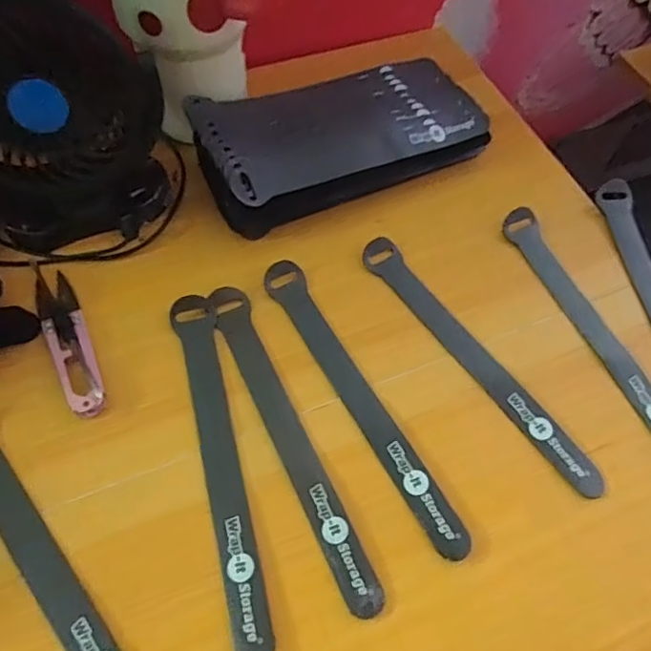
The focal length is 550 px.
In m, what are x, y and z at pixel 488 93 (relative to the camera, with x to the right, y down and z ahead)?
(0.134, -0.191, 0.451)

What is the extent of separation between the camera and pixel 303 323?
1.110 ft

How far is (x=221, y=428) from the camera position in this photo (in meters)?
0.304

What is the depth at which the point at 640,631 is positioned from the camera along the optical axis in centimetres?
27.1

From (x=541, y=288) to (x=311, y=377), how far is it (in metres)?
0.164

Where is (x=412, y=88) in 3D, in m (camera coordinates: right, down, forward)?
(0.065, -0.176, 0.406)

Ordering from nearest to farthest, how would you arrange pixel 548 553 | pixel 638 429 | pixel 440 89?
1. pixel 548 553
2. pixel 638 429
3. pixel 440 89

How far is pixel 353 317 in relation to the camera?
342 millimetres

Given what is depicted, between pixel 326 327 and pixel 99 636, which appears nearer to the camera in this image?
pixel 99 636

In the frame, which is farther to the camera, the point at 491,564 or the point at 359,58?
the point at 359,58

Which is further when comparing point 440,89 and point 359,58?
point 359,58

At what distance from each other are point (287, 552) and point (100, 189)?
23.9 cm

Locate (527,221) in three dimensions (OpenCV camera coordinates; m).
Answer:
(0.139, -0.071, 0.378)

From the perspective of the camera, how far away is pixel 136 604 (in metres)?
0.259

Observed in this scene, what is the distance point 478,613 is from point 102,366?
24.0 centimetres

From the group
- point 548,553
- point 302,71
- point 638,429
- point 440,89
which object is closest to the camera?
point 548,553

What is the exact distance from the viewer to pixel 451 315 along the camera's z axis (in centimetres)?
34.6

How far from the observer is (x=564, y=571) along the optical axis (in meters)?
0.278

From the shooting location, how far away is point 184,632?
0.832 ft

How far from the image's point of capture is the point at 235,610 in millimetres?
258

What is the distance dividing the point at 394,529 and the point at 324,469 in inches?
1.86

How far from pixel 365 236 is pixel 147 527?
22.2 cm
